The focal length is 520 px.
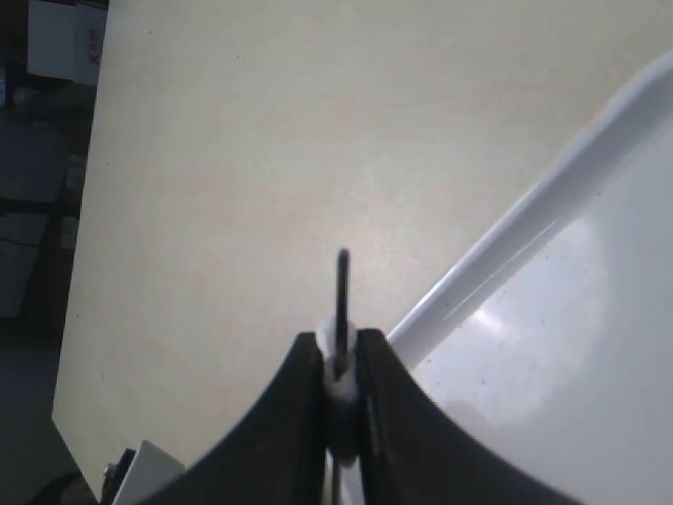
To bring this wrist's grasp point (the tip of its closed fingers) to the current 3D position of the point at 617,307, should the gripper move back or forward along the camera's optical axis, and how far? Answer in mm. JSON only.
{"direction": "forward", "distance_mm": 66}

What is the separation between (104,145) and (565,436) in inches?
27.33

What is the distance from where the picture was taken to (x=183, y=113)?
1.693 feet

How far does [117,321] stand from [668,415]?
0.57 meters

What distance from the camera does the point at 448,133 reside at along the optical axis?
25.4 centimetres

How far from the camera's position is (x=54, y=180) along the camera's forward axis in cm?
153.9

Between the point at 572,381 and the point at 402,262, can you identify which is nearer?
the point at 572,381

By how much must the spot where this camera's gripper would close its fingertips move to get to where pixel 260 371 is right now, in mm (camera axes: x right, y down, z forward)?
(-54, 65, 243)

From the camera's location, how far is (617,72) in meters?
0.20

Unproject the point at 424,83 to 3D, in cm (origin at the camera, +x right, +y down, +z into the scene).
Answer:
(4.6, -7.6, 27.0)

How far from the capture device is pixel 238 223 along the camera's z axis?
409 millimetres

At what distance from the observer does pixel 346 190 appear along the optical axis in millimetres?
310

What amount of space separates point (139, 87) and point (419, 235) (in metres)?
0.49

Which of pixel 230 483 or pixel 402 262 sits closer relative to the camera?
pixel 230 483

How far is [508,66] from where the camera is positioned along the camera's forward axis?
0.761 feet

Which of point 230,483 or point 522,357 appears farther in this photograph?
point 522,357

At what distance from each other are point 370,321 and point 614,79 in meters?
0.16

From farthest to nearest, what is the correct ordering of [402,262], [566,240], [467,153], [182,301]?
[182,301] → [402,262] → [467,153] → [566,240]

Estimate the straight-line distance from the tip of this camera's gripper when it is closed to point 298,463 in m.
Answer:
0.05

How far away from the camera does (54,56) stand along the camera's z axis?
52.00 inches

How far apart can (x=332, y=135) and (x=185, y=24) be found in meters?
0.30

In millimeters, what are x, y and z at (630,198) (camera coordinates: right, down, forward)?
(105, -12, 186)

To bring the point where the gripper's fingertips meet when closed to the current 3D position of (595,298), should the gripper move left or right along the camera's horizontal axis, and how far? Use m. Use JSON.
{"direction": "right", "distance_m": 0.094}

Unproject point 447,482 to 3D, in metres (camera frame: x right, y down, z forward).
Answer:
(0.013, 0.030, 0.062)

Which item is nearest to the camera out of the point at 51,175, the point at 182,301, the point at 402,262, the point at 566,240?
the point at 566,240

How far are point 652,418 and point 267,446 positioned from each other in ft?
0.51

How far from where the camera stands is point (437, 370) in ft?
0.80
